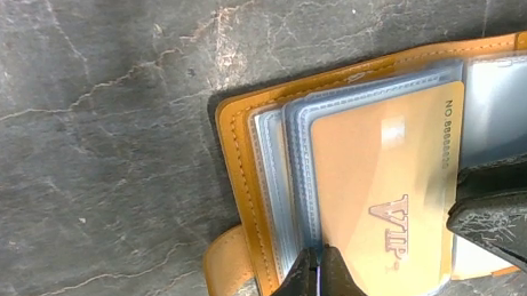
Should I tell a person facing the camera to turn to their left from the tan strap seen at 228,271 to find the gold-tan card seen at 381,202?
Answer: yes
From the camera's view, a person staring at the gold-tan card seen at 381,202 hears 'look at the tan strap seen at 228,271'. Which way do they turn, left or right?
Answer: left
